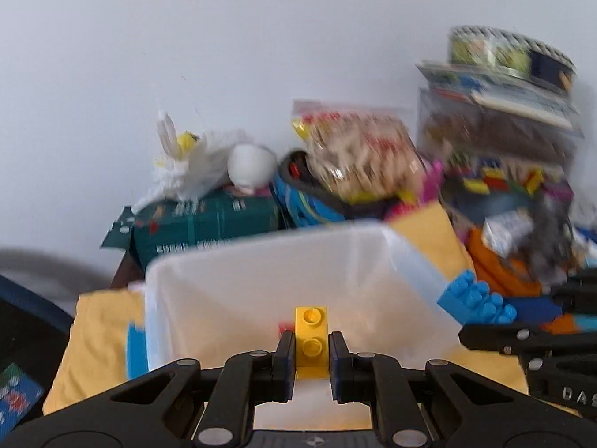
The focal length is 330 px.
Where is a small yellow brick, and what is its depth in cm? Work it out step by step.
Pixel: (311, 342)
Opposite edges: (310, 306), (312, 379)
Size in pixels = √((312 − 310)² + (379 − 306)²) = 73 px
Real size ≈ 3.1 cm
Distance from the camera = focal length × real size / size in pixels = 330 × 3.1 / 73 = 14.0 cm
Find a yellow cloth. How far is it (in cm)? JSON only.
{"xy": [91, 349], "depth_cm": 32.5}
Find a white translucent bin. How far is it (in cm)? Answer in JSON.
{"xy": [277, 261], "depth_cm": 34.2}
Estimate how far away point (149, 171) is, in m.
0.621
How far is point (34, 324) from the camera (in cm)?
51.8
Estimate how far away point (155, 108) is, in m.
0.552
